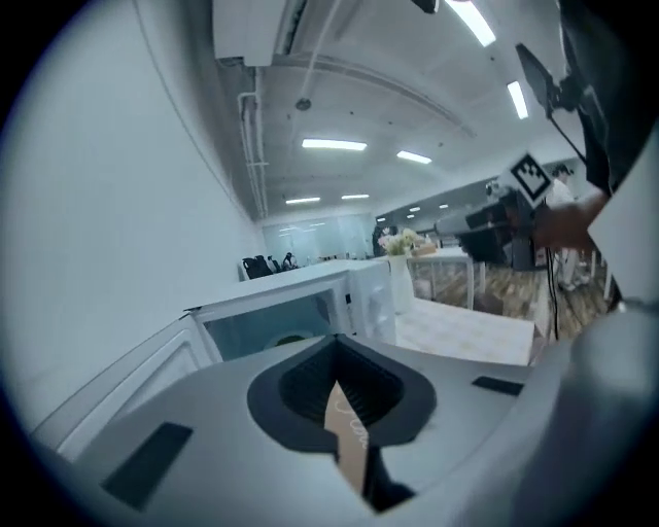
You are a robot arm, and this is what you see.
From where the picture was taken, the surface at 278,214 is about 5.4 m away.
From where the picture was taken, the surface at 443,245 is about 4.5 m away.
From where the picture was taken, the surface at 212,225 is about 1.3 m away.
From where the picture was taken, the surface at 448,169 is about 3.5 m away.
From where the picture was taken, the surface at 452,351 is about 0.3 m away.
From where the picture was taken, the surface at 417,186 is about 4.4 m away.
